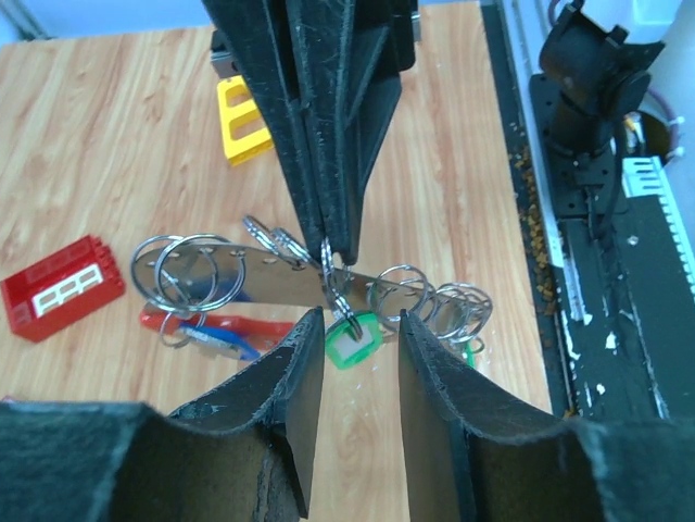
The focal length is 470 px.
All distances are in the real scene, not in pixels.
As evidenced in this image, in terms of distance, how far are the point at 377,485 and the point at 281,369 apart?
31.8 centimetres

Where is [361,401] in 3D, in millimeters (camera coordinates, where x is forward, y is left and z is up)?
(403, -12, -121)

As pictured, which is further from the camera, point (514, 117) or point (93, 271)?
point (514, 117)

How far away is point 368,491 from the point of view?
37.0cm

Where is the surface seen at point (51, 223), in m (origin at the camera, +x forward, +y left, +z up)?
(0.543, 0.336, 0.043)

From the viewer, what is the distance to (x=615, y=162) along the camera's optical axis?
46.9 cm

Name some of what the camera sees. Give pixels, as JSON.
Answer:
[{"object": "green key", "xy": [350, 347]}]

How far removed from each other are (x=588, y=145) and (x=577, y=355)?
0.216 m

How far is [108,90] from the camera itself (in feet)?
2.104

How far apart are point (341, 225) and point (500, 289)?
1.100 feet

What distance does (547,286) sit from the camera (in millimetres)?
444

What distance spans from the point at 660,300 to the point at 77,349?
0.548 m

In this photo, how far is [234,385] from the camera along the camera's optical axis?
88 millimetres

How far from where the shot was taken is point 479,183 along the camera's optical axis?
494mm

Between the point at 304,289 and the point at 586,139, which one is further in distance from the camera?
the point at 586,139

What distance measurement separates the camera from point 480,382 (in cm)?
9.0

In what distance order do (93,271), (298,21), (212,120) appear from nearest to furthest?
(298,21) → (93,271) → (212,120)

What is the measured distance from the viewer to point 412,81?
58.1 cm
